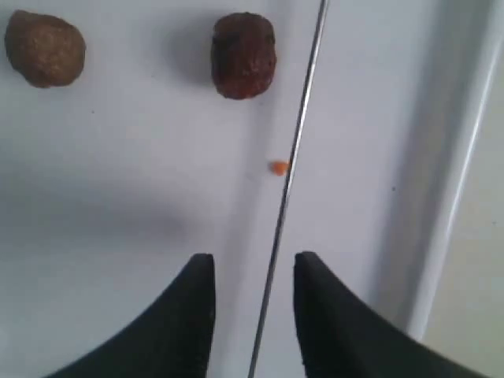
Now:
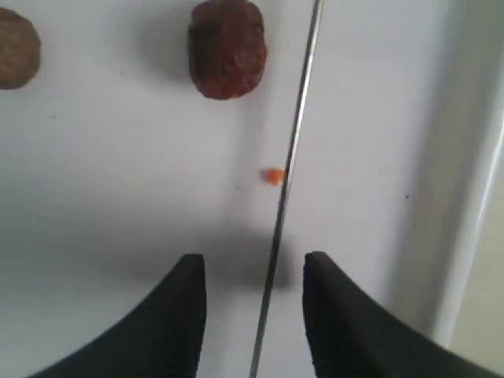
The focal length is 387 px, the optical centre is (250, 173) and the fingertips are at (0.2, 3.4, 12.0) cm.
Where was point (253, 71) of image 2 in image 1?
[264, 76]
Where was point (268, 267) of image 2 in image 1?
[270, 261]
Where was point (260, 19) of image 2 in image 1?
[272, 32]
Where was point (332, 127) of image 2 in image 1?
[330, 126]
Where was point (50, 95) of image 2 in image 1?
[90, 93]
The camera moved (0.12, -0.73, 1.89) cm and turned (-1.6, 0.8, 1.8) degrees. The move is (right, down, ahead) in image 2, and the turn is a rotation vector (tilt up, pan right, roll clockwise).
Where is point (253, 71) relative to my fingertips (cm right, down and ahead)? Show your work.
Same point in image 1: (264, 76)
Lens distortion: small
Corrected for the turn = (264, 76) rotated by (1.6, -0.8, -1.8) degrees = (255, 64)
Parallax in y = 64 - 71 = -7 px, too small to triangulate
Depth ≈ 10.1 cm
Right of the camera = (x - centre x) · depth / focal length = (253 - 250) · 10.1 / 387 = 0.1 cm
Down from the camera = (y - centre y) · depth / focal length = (71 - 173) · 10.1 / 387 = -2.7 cm
From the fingertips = (right, down, depth) - fingertips = (0.1, -2.7, 10.1) - (0.2, 3.4, 12.0) = (-0.1, -6.1, -1.9) cm
Is that point where the fingertips would close? no
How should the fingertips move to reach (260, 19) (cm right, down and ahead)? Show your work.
Same point in image 1: (272, 32)
Lens distortion: small
Corrected for the turn = (272, 32) rotated by (1.6, -0.8, -1.8) degrees = (262, 19)
Parallax in x = 262 - 260 = 2 px, too small to triangulate
Depth ≈ 10.2 cm
Right of the camera = (x - centre x) · depth / focal length = (260 - 250) · 10.2 / 387 = 0.3 cm
Down from the camera = (y - centre y) · depth / focal length = (19 - 173) · 10.2 / 387 = -4.1 cm
From the fingertips = (right, down, depth) - fingertips = (0.3, -4.1, 10.2) - (0.2, 3.4, 12.0) = (0.1, -7.5, -1.8) cm
Is that point where the fingertips would close? no
